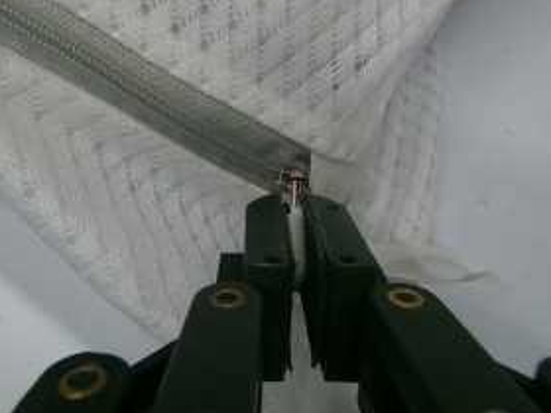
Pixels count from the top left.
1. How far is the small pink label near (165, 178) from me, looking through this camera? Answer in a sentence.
I'd need a view that shows the small pink label, and this one doesn't.
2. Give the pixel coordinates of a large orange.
No large orange in view, so I can't say.
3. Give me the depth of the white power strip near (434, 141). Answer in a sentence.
I can't answer that: there isn't a white power strip in the photo.
